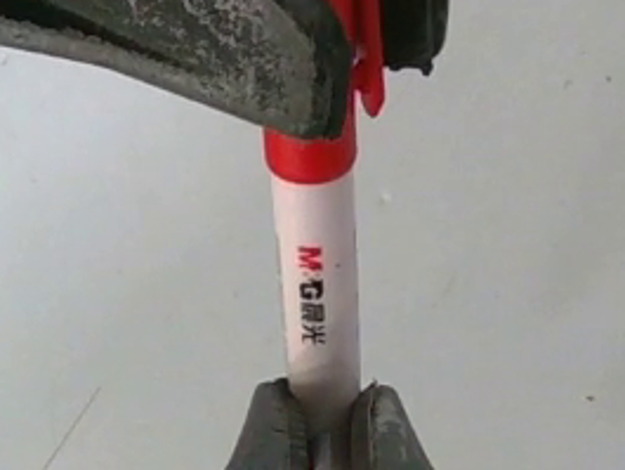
Question: the camera and the spot at (227,95) more than 20 cm apart?
[a] No
[b] Yes
Answer: [a] No

Question: Can you tell how far the red-capped marker located at (317,275) is from the camera?
[a] 7 cm
[b] 13 cm
Answer: [b] 13 cm

Question: Judge whether the spot at (303,171) lies more than 20 cm away from the camera.
[a] Yes
[b] No
Answer: [b] No

Question: So how far away from us is the spot at (437,268) in this picture?
[a] 54 cm
[b] 25 cm
[c] 246 cm
[d] 115 cm
Answer: [b] 25 cm

Question: In this picture, how far from the camera is the spot at (340,128)?
[a] 11 cm
[b] 17 cm
Answer: [a] 11 cm

